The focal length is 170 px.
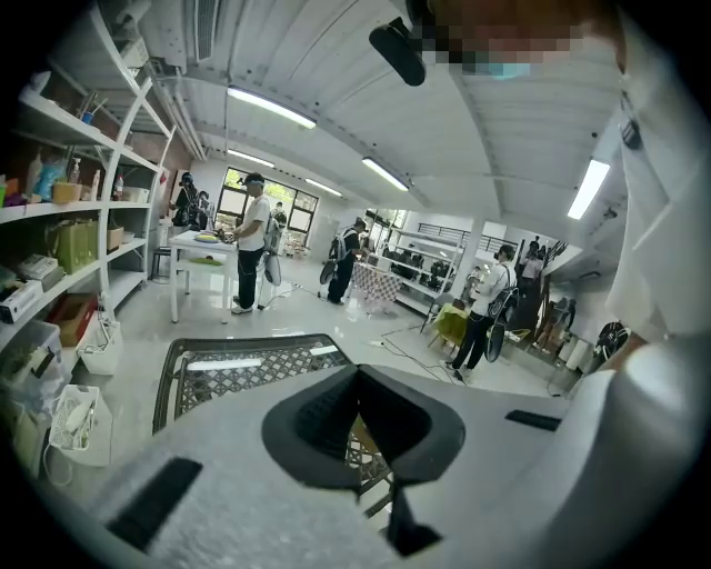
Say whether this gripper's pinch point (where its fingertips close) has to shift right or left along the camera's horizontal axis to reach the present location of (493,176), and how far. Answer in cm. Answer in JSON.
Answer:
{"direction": "right", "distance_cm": 201.4}

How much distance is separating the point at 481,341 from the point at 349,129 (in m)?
3.600

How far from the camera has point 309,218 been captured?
5.205 metres

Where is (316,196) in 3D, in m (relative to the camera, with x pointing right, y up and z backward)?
(-1.256, 2.766, -5.019)

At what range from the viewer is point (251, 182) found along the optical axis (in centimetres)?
137.2

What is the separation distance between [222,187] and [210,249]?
183.72 inches

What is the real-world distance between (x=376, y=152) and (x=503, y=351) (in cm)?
449.1

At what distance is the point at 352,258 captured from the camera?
9.053ft

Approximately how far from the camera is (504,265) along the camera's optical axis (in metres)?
1.472

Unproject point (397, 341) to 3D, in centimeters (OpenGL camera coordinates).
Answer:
(58.5, -83.7, -220.8)

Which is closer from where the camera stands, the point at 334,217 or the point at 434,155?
the point at 434,155

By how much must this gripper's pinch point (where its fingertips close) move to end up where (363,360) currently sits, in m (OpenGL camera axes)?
(0.086, -0.781, -1.553)

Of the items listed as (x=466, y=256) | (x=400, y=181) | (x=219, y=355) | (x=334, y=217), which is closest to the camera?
(x=219, y=355)

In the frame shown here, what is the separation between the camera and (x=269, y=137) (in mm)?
2703

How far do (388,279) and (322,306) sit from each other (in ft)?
3.906

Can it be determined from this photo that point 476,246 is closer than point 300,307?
No

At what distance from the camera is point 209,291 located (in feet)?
6.097

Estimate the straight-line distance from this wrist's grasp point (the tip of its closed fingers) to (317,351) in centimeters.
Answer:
57.5

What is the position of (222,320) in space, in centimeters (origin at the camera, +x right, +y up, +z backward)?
(-136.0, -40.5, -144.4)

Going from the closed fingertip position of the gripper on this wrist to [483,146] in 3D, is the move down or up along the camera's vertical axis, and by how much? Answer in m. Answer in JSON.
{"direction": "up", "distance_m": 1.609}

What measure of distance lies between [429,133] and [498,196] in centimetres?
160.8

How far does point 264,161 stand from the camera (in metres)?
3.323

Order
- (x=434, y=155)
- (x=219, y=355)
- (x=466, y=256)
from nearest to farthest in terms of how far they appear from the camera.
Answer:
(x=219, y=355)
(x=434, y=155)
(x=466, y=256)

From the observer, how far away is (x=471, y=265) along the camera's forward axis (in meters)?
3.281

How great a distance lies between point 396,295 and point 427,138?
2.601 metres

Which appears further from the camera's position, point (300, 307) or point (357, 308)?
point (357, 308)

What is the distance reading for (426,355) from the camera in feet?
6.723
